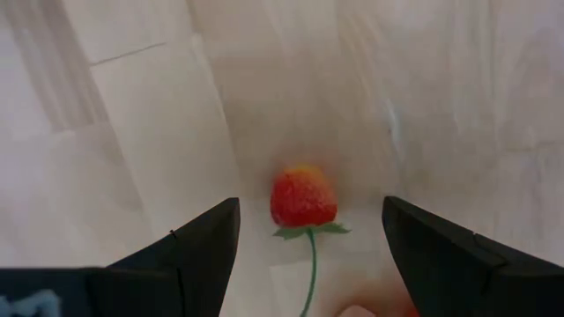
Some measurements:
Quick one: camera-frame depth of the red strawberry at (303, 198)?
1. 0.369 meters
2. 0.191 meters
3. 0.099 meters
3.
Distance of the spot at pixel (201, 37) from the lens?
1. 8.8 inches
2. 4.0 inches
2.
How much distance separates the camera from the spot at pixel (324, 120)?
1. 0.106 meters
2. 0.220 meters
1.
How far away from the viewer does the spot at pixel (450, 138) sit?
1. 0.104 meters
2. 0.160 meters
1.
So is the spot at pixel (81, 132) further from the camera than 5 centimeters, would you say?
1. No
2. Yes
2.
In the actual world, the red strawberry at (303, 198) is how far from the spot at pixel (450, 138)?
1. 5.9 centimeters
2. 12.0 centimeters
1.
